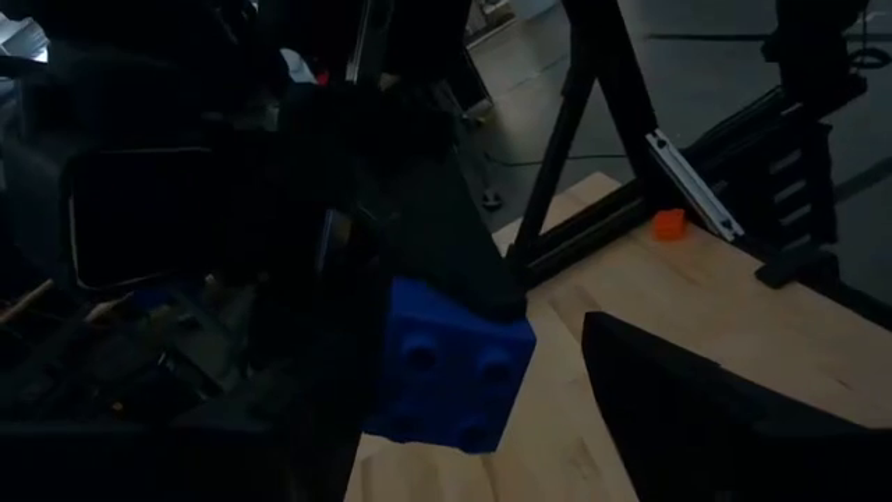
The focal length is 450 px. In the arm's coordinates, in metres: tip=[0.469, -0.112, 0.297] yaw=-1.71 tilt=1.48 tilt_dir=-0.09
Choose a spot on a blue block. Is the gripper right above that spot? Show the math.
Blue block: at (446, 370)
Spot straight below the gripper: (490, 333)
Offset right in the picture ≈ -0.008 m
Offset up in the picture ≈ -0.016 m
Picture right, in the arm's axes = (cos(yaw), sin(yaw)) = (cos(-1.71), sin(-1.71)) = (-0.139, -0.990)
Picture up, in the arm's axes = (-sin(yaw), cos(yaw)) = (0.990, -0.139)
Move = offset right * picture right + offset up * picture up = -0.008 * (-0.139, -0.990) + (-0.016) * (0.990, -0.139) = (-0.015, 0.010) m
Target = tip + move = (0.469, -0.112) + (-0.015, 0.010) = (0.454, -0.102) m
Length of the move = sqrt((-0.015)^2 + 0.010^2) = 0.018 m
Lined up (within 0.02 m)? 0.018 < 0.02, so yes
